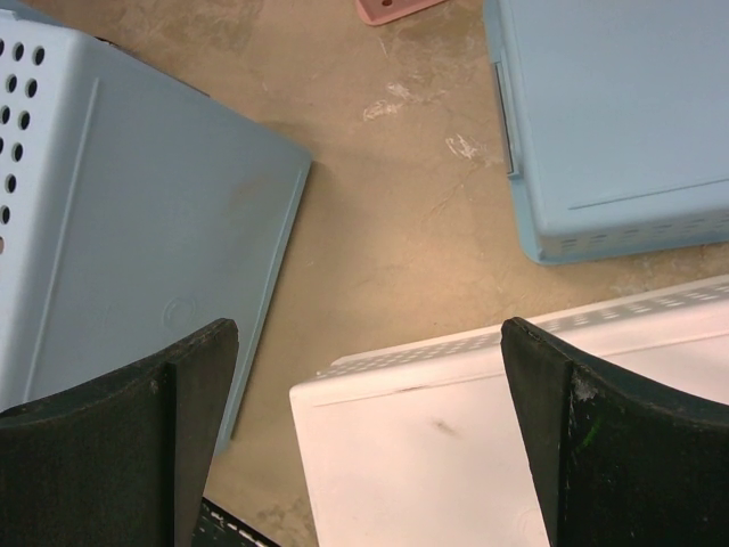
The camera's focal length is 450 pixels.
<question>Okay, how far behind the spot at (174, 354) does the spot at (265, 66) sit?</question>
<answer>29.3 cm</answer>
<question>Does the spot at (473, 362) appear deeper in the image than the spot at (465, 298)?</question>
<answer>No</answer>
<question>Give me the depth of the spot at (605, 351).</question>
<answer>21.6 cm</answer>
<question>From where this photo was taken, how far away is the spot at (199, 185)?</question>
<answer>28.1 cm</answer>
